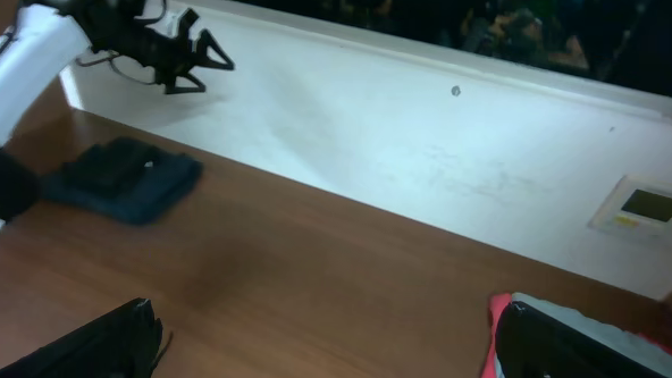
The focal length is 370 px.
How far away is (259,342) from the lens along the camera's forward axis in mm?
605

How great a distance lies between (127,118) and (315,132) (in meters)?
0.60

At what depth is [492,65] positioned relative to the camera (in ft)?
2.25

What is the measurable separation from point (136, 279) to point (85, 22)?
43.4cm

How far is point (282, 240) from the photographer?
79.2 cm

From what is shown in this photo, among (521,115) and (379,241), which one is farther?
(379,241)

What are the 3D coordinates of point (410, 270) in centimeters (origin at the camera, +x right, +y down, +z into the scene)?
(15.4, 17.0, 77.1)

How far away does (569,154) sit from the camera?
69.3cm

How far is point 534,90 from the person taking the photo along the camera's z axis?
65.3 cm

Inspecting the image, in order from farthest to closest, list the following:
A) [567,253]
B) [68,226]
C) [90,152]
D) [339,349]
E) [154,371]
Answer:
[90,152]
[567,253]
[68,226]
[339,349]
[154,371]

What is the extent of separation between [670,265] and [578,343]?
0.93 m

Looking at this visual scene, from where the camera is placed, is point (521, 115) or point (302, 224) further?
point (302, 224)

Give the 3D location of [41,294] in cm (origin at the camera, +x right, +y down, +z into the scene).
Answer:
(-50.3, 18.0, 61.3)

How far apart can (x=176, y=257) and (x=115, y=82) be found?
23.57 inches

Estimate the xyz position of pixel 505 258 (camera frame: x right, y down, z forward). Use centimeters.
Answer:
(38.3, 15.6, 84.1)

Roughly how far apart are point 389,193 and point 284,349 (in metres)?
0.44

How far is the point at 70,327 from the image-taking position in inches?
22.73

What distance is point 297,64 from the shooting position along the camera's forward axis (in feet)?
2.56

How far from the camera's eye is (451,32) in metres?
0.70

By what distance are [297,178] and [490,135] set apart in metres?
0.47

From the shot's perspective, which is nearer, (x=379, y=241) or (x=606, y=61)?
(x=606, y=61)

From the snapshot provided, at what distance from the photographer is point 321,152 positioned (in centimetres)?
88.9

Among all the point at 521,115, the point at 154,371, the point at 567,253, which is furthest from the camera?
the point at 567,253
